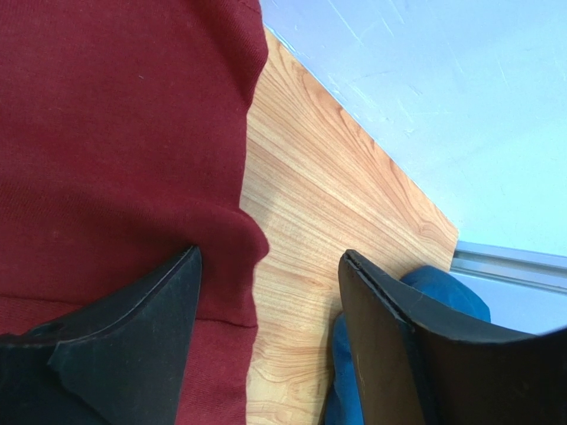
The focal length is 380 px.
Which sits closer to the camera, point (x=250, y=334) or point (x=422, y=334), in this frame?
point (x=422, y=334)
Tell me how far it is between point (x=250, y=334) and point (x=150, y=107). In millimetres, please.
108
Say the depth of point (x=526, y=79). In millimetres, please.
153
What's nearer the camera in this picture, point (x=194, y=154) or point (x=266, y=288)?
point (x=194, y=154)
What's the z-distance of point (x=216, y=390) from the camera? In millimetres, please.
165
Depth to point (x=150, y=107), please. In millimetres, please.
130
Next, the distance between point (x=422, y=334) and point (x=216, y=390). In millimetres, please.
124
